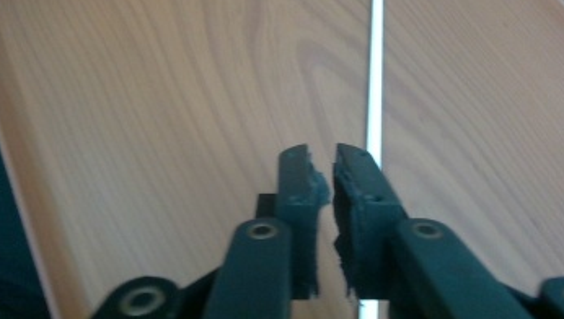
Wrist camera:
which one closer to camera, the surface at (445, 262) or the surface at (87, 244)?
The surface at (445, 262)
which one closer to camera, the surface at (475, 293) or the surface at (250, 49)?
The surface at (475, 293)
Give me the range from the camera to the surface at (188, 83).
166 mm
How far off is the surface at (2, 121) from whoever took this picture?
166 mm
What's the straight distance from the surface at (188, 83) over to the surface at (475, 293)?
145 mm
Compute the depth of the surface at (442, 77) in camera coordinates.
155 mm
